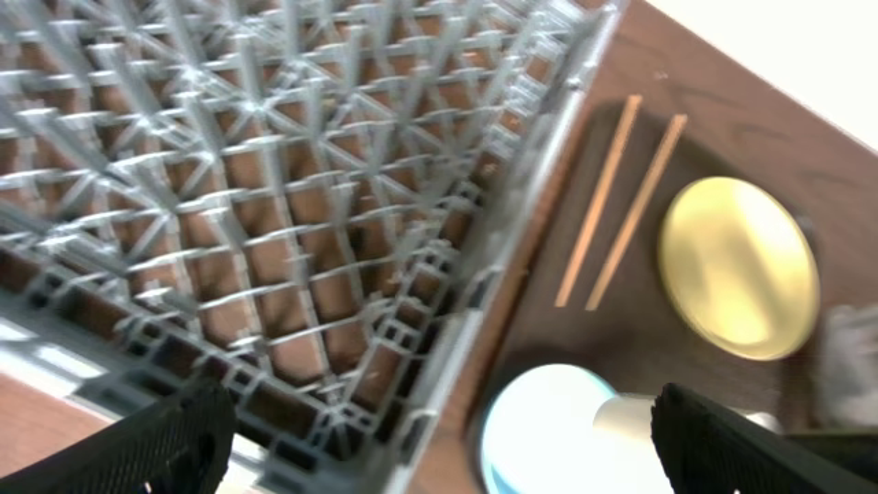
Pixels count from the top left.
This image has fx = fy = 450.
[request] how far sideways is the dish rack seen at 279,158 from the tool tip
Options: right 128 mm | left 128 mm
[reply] left 128 mm
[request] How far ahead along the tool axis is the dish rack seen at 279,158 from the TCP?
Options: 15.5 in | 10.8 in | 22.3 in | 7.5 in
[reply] 10.8 in
